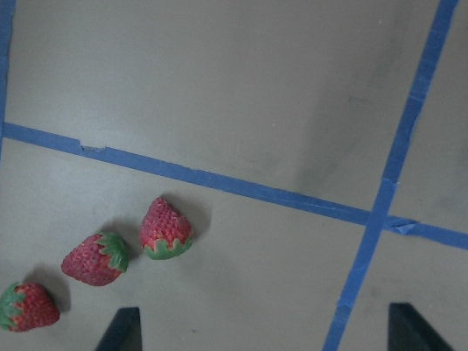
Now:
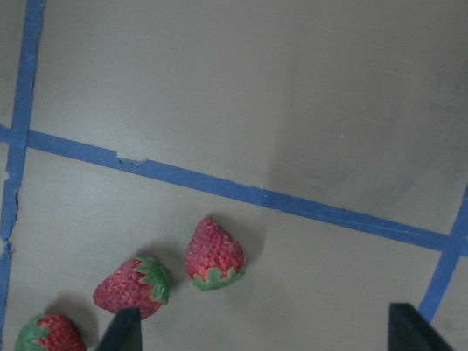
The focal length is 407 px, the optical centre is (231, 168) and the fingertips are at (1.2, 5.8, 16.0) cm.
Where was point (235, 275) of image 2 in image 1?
[180, 246]
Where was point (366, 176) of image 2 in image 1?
[297, 160]
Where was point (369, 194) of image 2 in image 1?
[300, 176]
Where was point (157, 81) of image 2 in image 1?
[112, 79]
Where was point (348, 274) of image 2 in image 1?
[285, 246]
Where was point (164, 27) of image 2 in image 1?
[116, 32]
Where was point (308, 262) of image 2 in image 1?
[249, 235]
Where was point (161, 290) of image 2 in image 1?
[118, 259]
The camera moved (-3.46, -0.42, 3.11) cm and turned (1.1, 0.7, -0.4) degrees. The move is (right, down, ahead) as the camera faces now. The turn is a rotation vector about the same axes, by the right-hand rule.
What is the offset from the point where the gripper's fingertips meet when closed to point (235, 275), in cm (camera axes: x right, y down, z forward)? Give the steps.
Same point in image 1: (180, 246)
Lens distortion: small
Without the rotation = (180, 246) rotated by (-1.1, -0.7, 0.4) degrees = (174, 254)
Parallax in x = 174 - 235 = -61 px
Pixels from centre = 174 - 231 = -57 px
Depth = (focal length * move right - pixels from centre * move ahead) / parallax = (407 * (-3.46) - (-57) * 3.11) / (-61) = (-1408.22 - (-177.27)) / (-61) = -1230.95 / (-61) = 20.2 cm
Right of the camera = (x - centre x) * depth / focal length = (235 - 231) * 20.2 / 407 = 0.2 cm
Down from the camera = (y - centre y) * depth / focal length = (275 - 168) * 20.2 / 407 = 5.3 cm
Offset = (right, down, depth) - fingertips = (0.2, 5.3, 20.2) - (1.2, 5.8, 16.0) = (-1.0, -0.5, 4.2) cm
Between the fingers? no
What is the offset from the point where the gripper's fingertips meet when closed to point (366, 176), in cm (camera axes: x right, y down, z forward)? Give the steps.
Same point in image 1: (297, 160)
Lens distortion: small
Without the rotation = (297, 160) rotated by (-1.1, -0.7, 0.4) degrees = (292, 168)
Parallax in x = 292 - 366 = -74 px
Pixels from centre = 292 - 231 = 61 px
Depth = (focal length * move right - pixels from centre * move ahead) / parallax = (407 * (-3.46) - 61 * 3.11) / (-74) = (-1408.22 - 189.71) / (-74) = -1597.93 / (-74) = 21.6 cm
Right of the camera = (x - centre x) * depth / focal length = (366 - 231) * 21.6 / 407 = 7.2 cm
Down from the camera = (y - centre y) * depth / focal length = (176 - 168) * 21.6 / 407 = 0.4 cm
Offset = (right, down, depth) - fingertips = (7.2, 0.4, 21.6) - (1.2, 5.8, 16.0) = (6.0, -5.4, 5.6) cm
Between the fingers? no
